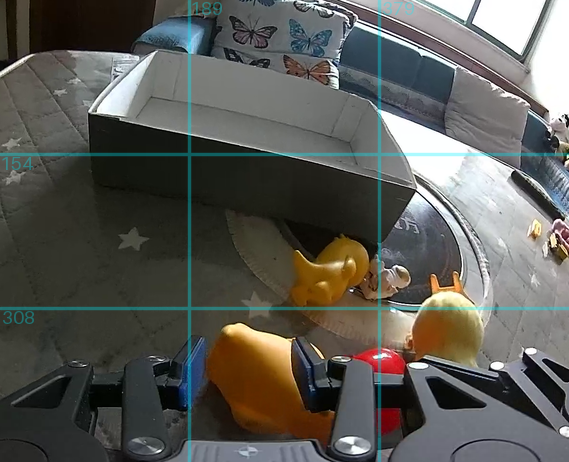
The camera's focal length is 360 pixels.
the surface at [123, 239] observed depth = 248 mm
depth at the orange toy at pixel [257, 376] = 160 mm
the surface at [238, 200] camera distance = 294 mm
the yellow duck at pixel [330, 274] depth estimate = 234 mm
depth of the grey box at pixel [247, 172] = 274 mm
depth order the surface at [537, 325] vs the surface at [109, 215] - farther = the surface at [537, 325]
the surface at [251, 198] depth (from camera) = 293 mm
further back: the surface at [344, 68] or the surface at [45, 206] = the surface at [344, 68]
